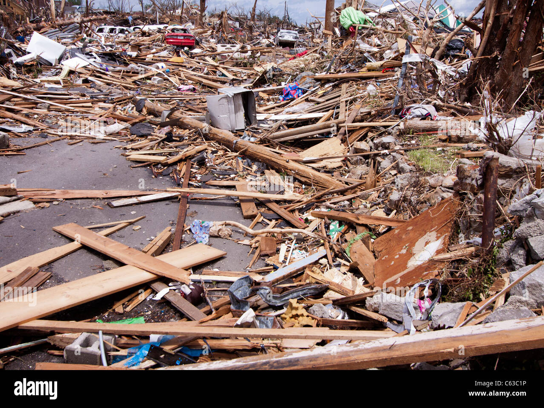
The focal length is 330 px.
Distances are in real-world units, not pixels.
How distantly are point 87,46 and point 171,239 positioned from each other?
52.4 ft

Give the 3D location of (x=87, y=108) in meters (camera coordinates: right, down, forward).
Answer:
(-5.47, -2.83, 9.77)

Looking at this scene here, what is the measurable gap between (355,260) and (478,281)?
4.40ft

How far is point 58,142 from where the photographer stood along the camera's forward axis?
752cm

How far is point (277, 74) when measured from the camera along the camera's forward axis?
497 inches

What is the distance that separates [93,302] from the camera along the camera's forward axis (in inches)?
132

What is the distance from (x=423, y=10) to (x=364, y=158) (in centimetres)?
492

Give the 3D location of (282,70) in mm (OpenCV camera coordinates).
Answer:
(402, -5233, 12925)

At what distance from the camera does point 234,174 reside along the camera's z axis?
6523 millimetres

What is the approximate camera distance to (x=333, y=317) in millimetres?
3386

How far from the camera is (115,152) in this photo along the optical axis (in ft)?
23.7

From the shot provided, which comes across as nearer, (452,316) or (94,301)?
(452,316)

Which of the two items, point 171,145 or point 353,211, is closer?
point 353,211

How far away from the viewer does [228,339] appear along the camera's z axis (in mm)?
2843

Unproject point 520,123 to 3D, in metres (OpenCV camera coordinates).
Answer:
(3.54, -1.15, 4.72)

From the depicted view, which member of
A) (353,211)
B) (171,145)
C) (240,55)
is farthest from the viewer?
(240,55)

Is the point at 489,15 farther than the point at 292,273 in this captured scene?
Yes

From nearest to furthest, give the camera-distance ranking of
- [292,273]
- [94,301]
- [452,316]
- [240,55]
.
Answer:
[452,316] < [94,301] < [292,273] < [240,55]

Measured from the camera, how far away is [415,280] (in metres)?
3.46

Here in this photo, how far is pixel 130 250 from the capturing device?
155 inches

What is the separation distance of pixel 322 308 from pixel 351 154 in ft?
13.0

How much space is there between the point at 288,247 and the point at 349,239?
0.85 metres

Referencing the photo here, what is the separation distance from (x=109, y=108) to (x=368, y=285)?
9.23 m
